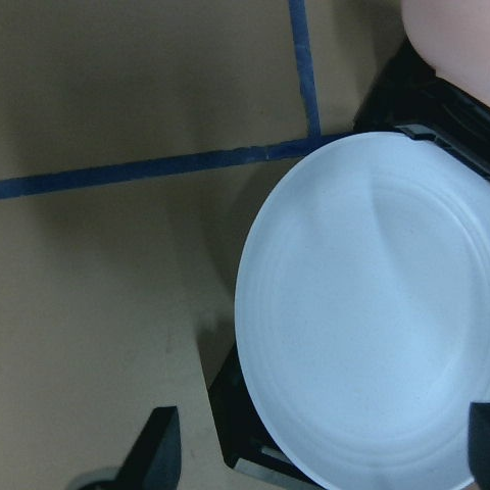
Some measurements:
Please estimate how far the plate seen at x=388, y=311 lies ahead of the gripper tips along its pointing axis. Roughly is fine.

13 cm forward.

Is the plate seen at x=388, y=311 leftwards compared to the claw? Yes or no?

No

